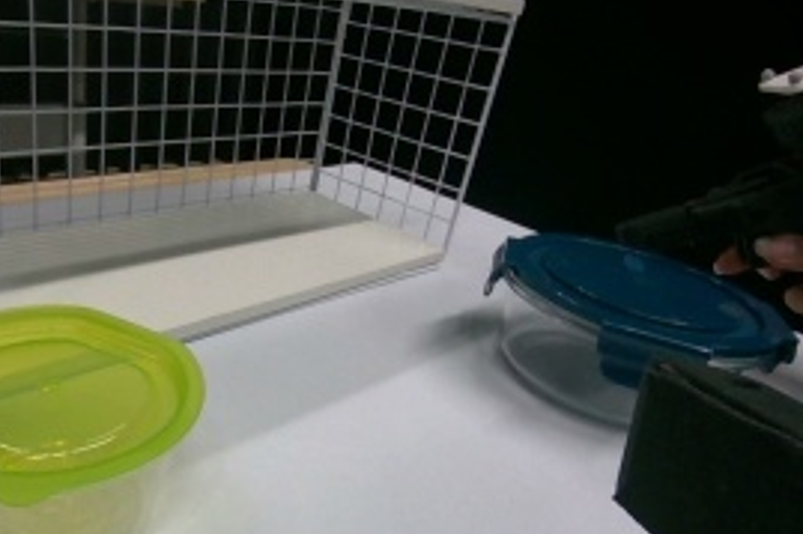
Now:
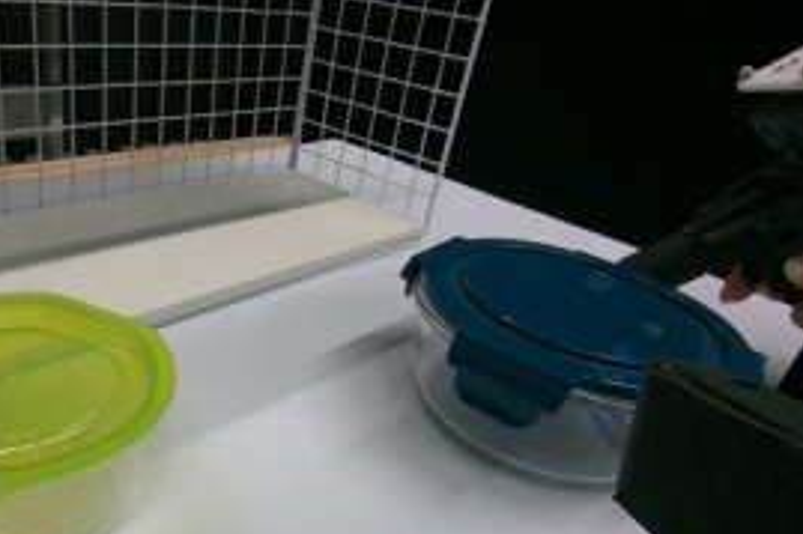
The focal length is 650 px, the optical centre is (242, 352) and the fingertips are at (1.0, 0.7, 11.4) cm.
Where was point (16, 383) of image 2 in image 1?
[51, 392]
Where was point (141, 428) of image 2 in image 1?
[171, 438]
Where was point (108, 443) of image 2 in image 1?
[139, 452]
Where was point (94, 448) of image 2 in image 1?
[124, 458]
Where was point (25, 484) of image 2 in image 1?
[54, 490]
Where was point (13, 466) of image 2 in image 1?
[42, 472]
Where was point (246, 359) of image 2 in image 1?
[269, 375]
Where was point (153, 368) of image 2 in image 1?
[183, 381]
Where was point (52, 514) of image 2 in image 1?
[81, 520]
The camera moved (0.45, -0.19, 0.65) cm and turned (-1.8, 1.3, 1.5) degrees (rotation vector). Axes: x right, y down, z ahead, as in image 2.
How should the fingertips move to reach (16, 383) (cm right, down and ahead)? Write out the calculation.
In image 1: (51, 392)
Lens distortion: small
Without the rotation = (51, 392) rotated by (1.8, -1.3, -1.5) degrees = (36, 377)
Parallax in x = 36 − 16 = 20 px
Pixels from centre = 36 − 242 = -206 px
Depth = (focal length × move right − pixels from centre × move ahead) ÷ parallax = (650 × 0.45 − (-206) × 0.65) ÷ 20 = (292.5 − (-133.9)) ÷ 20 = 426.4 ÷ 20 = 21.3 cm
Right of the camera = (x − centre x) × depth ÷ focal length = (16 − 242) × 21.3 ÷ 650 = -7.4 cm
Down from the camera = (y − centre y) × depth ÷ focal length = (383 − 352) × 21.3 ÷ 650 = 1.0 cm
Offset = (right, down, depth) − fingertips = (-7.4, 1.0, 21.3) − (1.0, 0.7, 11.4) = (-8.4, 0.3, 9.9) cm
Is that point where the fingertips would close? no
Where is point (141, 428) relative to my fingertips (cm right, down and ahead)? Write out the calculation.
In image 1: (171, 438)
Lens distortion: small
Without the rotation = (171, 438) rotated by (1.8, -1.3, -1.5) degrees = (158, 420)
Parallax in x = 158 − 141 = 17 px
Pixels from centre = 158 − 242 = -84 px
Depth = (focal length × move right − pixels from centre × move ahead) ÷ parallax = (650 × 0.45 − (-84) × 0.65) ÷ 17 = (292.5 − (-54.6)) ÷ 17 = 347.1 ÷ 17 = 20.4 cm
Right of the camera = (x − centre x) × depth ÷ focal length = (141 − 242) × 20.4 ÷ 650 = -3.2 cm
Down from the camera = (y − centre y) × depth ÷ focal length = (428 − 352) × 20.4 ÷ 650 = 2.4 cm
Offset = (right, down, depth) − fingertips = (-3.2, 2.4, 20.4) − (1.0, 0.7, 11.4) = (-4.2, 1.7, 9.0) cm
Is that point where the fingertips would close? no
